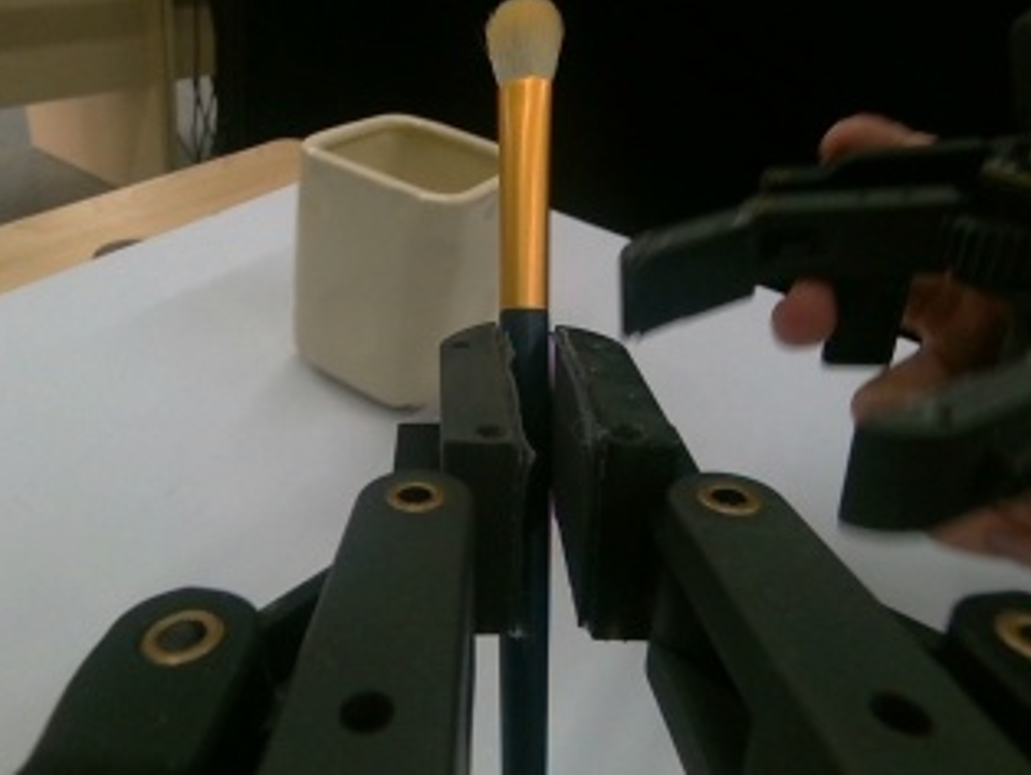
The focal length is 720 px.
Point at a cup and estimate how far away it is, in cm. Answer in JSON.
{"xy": [395, 280], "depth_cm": 29.0}
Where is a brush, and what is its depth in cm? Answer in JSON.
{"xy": [520, 27], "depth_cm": 10.9}
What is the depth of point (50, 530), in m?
0.251
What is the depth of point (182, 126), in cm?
182.5
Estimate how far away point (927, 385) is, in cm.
19.9
